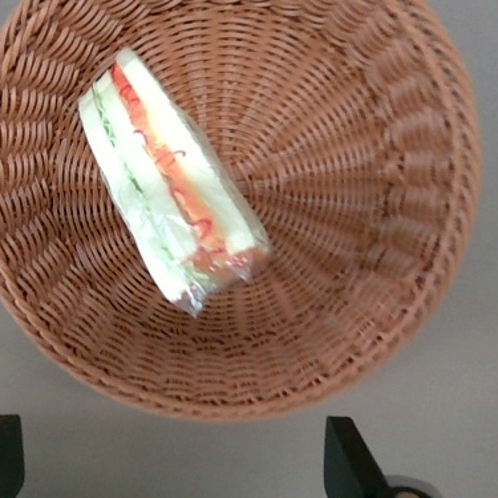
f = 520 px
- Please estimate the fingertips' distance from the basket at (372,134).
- 236mm away.
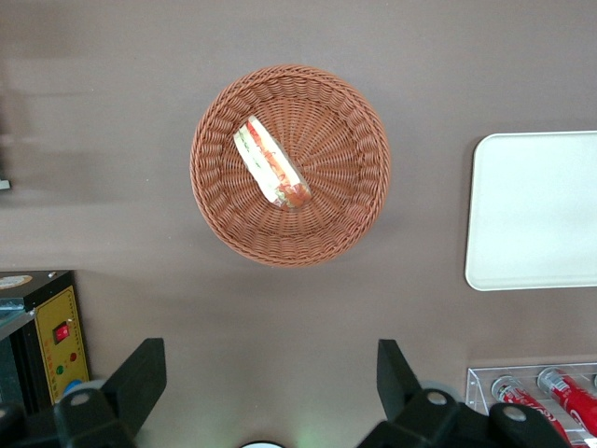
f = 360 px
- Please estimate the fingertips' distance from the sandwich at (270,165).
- 347mm away.
